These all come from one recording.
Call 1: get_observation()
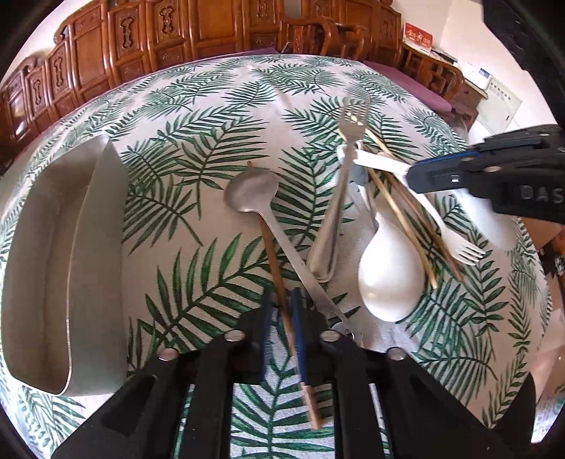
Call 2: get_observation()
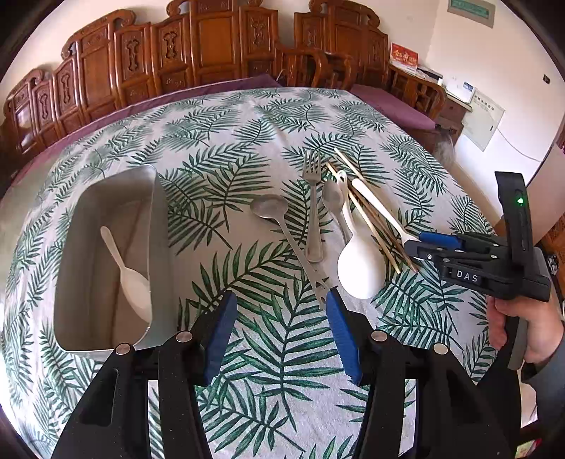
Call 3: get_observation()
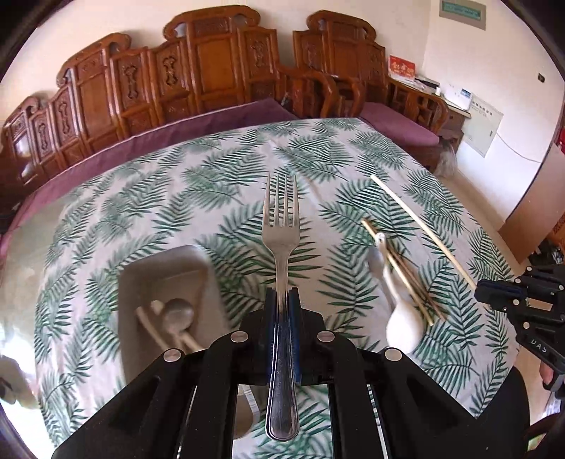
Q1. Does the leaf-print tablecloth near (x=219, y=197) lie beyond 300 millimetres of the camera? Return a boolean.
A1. true

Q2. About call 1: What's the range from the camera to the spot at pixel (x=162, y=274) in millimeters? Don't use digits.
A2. one hundred thirty-two millimetres

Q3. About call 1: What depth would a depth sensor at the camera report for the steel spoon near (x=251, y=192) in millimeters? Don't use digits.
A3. one hundred sixty-three millimetres

